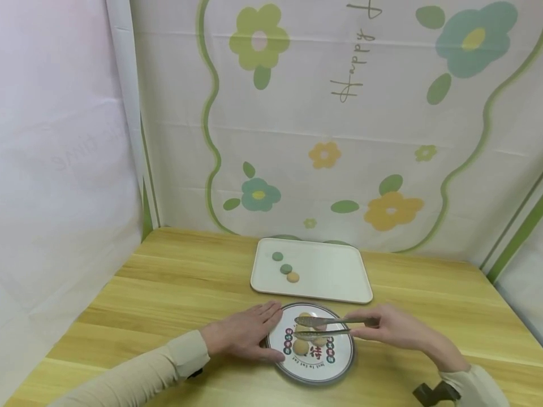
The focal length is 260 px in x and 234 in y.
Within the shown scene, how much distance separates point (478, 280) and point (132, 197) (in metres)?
1.006

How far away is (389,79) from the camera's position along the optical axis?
57.5 centimetres

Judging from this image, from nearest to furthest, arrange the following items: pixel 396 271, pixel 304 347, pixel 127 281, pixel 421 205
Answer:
pixel 304 347 → pixel 127 281 → pixel 421 205 → pixel 396 271

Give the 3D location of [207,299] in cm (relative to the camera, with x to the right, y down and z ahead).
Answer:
(-15.5, 25.6, 62.3)

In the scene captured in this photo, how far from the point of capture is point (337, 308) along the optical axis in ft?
2.013

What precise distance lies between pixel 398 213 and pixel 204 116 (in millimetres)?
604

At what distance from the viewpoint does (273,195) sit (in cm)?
77.3

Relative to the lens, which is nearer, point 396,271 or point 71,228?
point 71,228

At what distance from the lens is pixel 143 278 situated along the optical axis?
66.9 centimetres

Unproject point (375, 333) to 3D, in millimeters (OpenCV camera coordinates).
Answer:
(175, 244, 450)

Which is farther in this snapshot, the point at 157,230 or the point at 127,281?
the point at 157,230

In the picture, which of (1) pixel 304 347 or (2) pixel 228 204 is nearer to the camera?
(1) pixel 304 347

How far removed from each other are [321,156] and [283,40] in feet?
0.983

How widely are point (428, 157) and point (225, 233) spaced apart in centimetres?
62.3

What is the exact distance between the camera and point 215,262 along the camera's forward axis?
734mm

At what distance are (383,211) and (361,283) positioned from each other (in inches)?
9.18

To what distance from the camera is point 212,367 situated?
0.486 meters

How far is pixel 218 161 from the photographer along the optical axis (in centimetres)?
73.2

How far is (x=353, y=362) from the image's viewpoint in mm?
521

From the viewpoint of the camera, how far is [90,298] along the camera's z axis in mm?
585

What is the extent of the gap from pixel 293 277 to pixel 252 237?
0.217 m

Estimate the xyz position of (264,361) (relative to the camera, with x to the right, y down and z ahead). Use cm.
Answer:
(-1.3, 33.1, 49.3)

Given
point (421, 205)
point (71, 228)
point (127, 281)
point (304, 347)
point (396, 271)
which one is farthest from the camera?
point (396, 271)
